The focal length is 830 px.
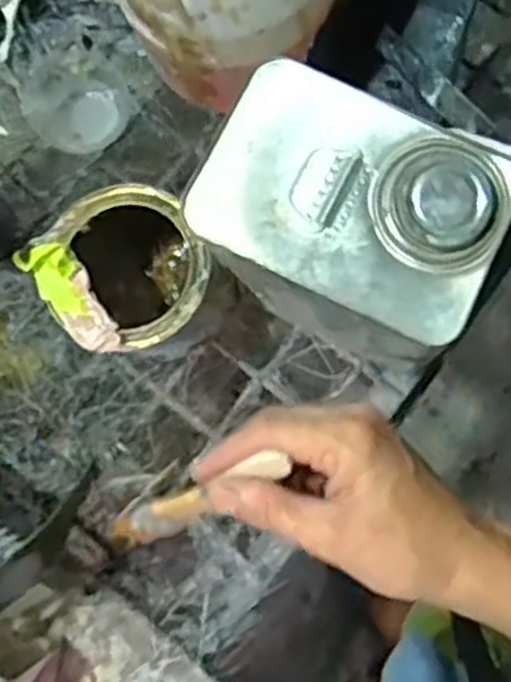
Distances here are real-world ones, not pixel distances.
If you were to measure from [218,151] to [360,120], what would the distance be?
0.076 m

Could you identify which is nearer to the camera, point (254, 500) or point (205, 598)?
point (254, 500)

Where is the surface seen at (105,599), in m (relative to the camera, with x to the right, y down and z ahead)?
(-0.105, 0.181, 0.655)

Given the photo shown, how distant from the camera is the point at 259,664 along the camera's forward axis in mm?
1438

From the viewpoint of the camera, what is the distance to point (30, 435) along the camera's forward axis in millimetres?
681

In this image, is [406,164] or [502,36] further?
[502,36]

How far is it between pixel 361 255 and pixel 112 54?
0.368 metres

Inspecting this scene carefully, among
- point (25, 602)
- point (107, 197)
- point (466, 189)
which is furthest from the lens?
point (25, 602)

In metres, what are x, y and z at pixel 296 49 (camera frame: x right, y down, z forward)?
(0.026, -0.191, 0.522)

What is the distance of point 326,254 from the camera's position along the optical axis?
0.419m

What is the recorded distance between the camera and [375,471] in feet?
1.241

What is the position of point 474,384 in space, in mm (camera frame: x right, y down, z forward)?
(370, 70, 1400)

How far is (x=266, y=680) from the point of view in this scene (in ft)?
4.708

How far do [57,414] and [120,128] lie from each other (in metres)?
0.233

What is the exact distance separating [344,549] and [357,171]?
0.180 metres

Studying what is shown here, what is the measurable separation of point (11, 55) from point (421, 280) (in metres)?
0.442

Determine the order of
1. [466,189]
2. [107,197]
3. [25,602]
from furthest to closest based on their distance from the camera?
[25,602]
[107,197]
[466,189]

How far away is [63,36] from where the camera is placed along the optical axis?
2.217 ft

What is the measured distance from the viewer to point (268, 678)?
4.713 ft

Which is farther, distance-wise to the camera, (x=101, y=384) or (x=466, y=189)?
(x=101, y=384)

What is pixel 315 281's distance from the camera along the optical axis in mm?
418

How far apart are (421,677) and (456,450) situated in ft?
2.846

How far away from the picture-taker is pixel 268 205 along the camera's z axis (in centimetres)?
42.2
